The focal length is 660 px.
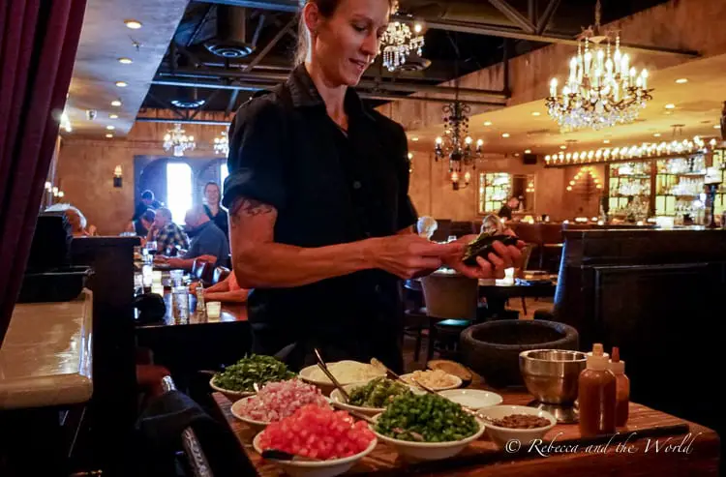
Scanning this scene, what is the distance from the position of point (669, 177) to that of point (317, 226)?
17.4 meters

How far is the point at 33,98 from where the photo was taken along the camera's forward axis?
98 cm

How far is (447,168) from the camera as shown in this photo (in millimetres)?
19656

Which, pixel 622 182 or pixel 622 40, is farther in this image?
pixel 622 182

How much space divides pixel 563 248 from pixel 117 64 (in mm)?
7113

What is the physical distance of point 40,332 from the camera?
5.98ft

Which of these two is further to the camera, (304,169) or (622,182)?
(622,182)

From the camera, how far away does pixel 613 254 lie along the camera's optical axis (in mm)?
3248

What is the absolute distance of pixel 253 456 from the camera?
111 cm

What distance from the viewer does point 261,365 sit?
141cm

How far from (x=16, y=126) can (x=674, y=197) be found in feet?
59.2

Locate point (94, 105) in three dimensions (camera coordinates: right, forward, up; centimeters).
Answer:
(-481, 1180, 237)

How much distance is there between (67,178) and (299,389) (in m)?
17.6

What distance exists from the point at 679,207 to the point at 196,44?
12.1m

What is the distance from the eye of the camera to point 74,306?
2387 mm

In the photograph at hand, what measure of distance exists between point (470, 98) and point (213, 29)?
201 inches

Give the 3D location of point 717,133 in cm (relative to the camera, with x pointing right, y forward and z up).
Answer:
(772, 1434, 230)

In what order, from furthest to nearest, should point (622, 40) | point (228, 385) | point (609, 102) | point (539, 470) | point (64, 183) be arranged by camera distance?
point (64, 183) → point (622, 40) → point (609, 102) → point (228, 385) → point (539, 470)

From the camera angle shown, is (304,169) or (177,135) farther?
(177,135)

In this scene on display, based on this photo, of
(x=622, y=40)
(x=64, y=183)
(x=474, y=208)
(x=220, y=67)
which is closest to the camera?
(x=622, y=40)

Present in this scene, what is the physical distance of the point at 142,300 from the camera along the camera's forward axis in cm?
407

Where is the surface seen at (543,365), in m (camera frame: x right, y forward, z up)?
(0.38, 1.37, -0.26)

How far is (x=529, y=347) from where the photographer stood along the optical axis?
58.4 inches
